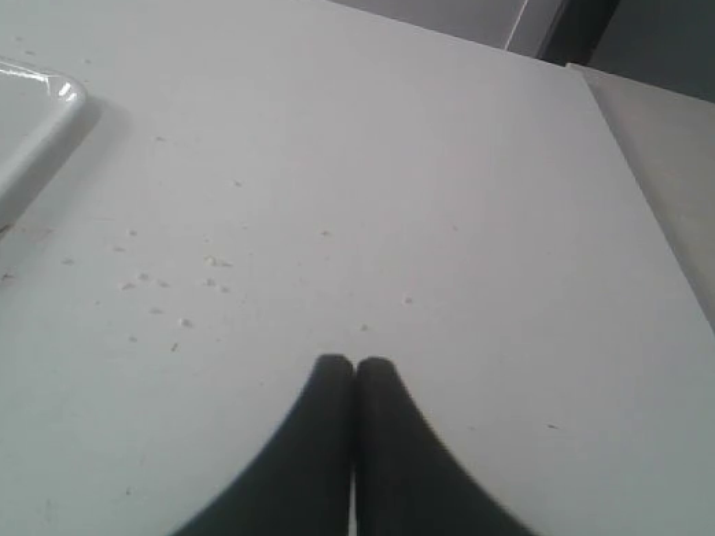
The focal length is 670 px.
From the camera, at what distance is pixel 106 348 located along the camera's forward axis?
11.16 inches

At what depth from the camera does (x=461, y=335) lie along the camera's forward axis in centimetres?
34.1

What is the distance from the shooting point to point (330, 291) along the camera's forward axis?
1.127 feet

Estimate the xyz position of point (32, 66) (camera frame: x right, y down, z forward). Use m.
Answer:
(-0.200, -0.124, 0.412)

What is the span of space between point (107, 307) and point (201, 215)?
3.19 inches

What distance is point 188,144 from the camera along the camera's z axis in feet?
1.343

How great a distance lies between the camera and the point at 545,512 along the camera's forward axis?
10.72 inches

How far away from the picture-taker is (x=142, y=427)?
258 millimetres

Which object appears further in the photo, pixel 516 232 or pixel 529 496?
pixel 516 232

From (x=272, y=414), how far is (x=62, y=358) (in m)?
0.087

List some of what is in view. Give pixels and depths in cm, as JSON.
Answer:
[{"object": "tray", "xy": [0, 132], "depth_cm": 36.2}]

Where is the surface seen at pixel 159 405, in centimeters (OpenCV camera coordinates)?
(-7.7, 5.3, 26.7)

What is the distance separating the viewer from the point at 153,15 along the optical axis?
527 mm

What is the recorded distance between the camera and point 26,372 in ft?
0.882

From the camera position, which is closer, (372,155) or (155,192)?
(155,192)

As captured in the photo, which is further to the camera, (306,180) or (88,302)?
(306,180)

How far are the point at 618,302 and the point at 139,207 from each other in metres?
0.271

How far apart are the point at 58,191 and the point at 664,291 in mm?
345
